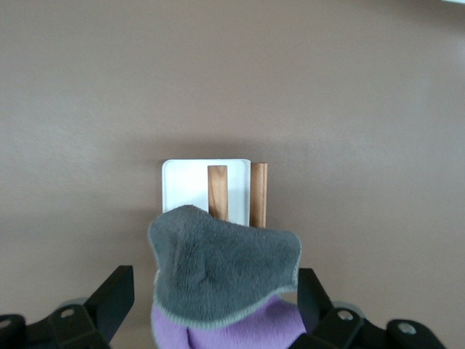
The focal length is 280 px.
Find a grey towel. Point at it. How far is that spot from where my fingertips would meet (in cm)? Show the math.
Where the fingertips would meet: pixel (217, 284), depth ≈ 16.4 cm
Grey towel: pixel (221, 268), depth ≈ 18.4 cm
Forward = object depth - fingertip depth = 18.4 - 16.4 = 2.0 cm
Right of the fingertips ≈ 0.2 cm
Down from the fingertips ≈ -0.3 cm
Straight-line distance = √(forward² + right² + down²) = √(2.0² + 0.2² + (-0.3)²) = 2.0 cm
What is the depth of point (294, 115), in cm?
36.1
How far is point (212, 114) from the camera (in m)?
0.33
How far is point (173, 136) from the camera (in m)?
0.32
